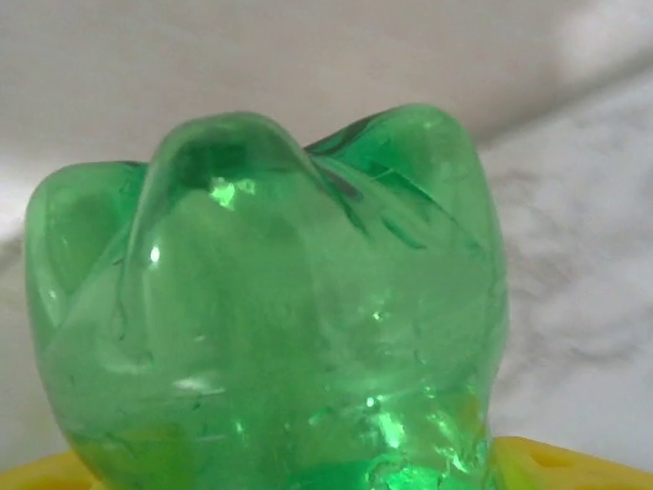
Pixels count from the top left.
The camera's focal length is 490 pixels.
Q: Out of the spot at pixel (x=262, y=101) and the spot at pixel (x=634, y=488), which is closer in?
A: The spot at pixel (x=634, y=488).
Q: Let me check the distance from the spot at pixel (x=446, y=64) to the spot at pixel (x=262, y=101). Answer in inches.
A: 7.5 in.
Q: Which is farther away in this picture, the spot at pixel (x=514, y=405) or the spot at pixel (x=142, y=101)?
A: The spot at pixel (x=142, y=101).
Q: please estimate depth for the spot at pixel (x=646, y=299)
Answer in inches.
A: 15.3 in.
